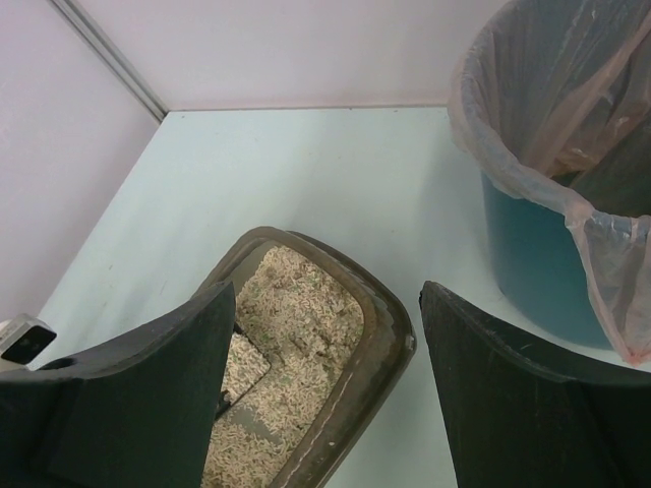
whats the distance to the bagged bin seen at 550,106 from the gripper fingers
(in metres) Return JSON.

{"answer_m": 0.299}

